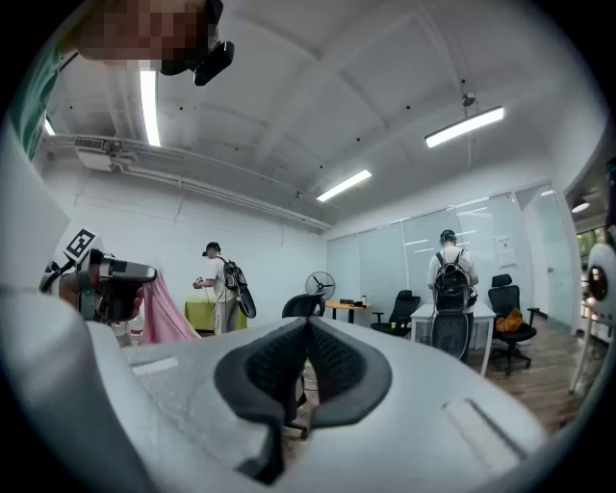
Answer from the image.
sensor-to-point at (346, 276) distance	12.0ft
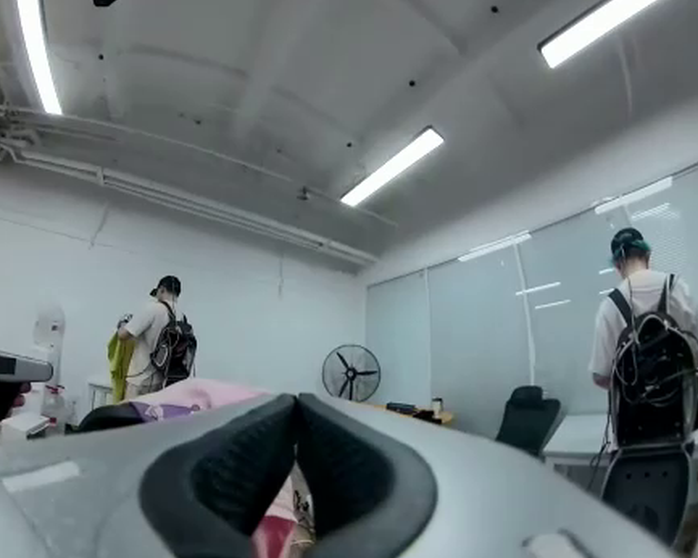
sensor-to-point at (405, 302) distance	10.9ft
